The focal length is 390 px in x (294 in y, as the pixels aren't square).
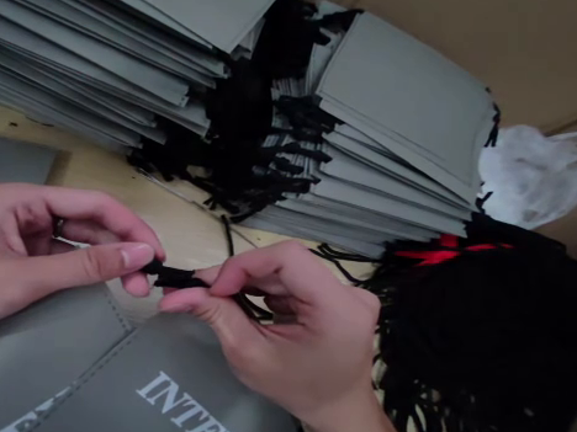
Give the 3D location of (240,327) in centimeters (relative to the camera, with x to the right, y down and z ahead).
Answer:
(-2.2, 7.2, 18.5)

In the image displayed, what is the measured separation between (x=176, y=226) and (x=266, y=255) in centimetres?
16.5

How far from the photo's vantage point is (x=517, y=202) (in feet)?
1.95

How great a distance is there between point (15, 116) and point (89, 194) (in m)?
0.20

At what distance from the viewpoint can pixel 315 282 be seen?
0.17 m

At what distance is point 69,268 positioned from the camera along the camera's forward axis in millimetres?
138

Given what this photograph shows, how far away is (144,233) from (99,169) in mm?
161

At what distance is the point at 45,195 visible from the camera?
15.4 cm

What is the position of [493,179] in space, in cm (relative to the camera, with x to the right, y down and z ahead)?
(23.4, -5.2, 57.6)

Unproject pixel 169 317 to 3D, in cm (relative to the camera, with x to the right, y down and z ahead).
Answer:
(-6.1, 7.1, 19.1)

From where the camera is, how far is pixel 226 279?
0.18 metres

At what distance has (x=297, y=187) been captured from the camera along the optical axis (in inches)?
12.98

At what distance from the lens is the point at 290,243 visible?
174mm

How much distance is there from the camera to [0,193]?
140 mm

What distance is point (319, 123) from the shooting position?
341 millimetres
